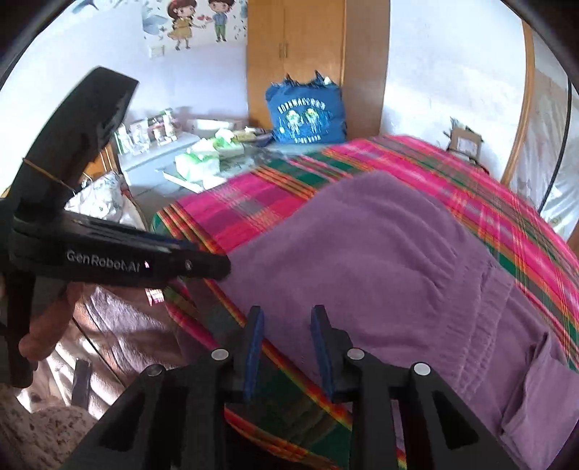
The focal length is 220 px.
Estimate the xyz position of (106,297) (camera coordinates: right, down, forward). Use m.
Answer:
(-0.475, 0.112, 0.432)

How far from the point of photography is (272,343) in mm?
138

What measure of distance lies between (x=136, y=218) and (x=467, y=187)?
1.119m

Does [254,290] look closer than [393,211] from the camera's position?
Yes

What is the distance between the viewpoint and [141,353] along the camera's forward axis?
1.128ft

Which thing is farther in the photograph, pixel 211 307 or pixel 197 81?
pixel 197 81

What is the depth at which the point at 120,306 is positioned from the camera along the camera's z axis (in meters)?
0.416

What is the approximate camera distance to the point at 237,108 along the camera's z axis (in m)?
1.436

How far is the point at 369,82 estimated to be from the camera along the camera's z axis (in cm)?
99.4

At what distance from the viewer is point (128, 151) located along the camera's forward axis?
891mm

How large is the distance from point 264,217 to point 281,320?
5.18 inches

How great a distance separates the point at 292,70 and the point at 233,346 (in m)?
1.442

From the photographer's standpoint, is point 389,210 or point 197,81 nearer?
point 389,210

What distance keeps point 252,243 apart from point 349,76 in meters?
1.214

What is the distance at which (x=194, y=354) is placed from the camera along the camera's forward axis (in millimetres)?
172

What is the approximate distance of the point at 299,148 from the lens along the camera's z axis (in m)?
0.738

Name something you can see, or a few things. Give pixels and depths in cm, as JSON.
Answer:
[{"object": "purple garment", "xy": [380, 267], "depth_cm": 15.7}]

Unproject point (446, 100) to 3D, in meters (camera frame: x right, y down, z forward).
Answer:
(0.990, -0.967, 0.870)
